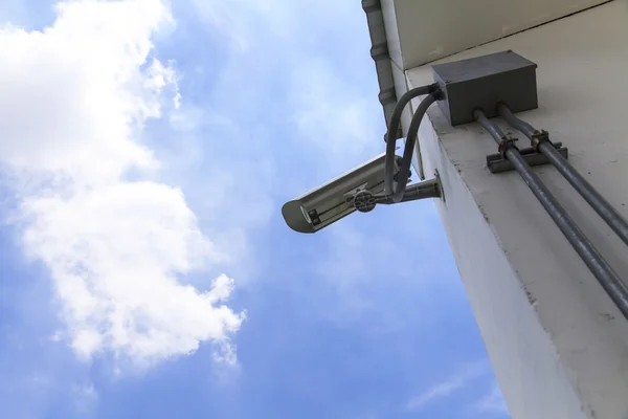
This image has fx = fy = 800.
The range from the camera to the flexible conduit hose seen at column 408, row 146 is 6ft.
The scene depth at the camera mounting arm seen at column 409, row 195 is 7ft.
The metal junction box seen at column 486, row 85 lies at roughly 6ft from the camera.
The z-distance from the camera to the security camera seen at column 349, row 197 is 8ft.
In this image, the spot at column 542, row 28 is behind the spot at column 600, row 333 by roughly 3ft.
Seen from the camera, the spot at column 600, row 104 lies at a depth of 6ft.
